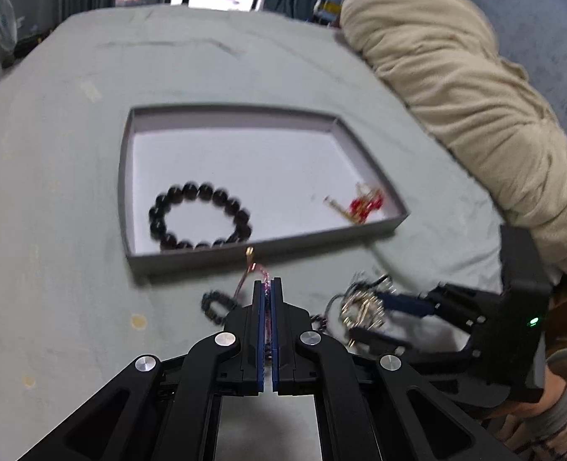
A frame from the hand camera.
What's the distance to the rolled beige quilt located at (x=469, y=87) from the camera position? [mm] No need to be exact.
about 466 mm

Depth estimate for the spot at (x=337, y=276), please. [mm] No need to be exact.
about 235 mm

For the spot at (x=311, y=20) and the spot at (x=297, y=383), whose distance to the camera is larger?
the spot at (x=311, y=20)

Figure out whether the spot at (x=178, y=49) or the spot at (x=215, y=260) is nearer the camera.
the spot at (x=215, y=260)

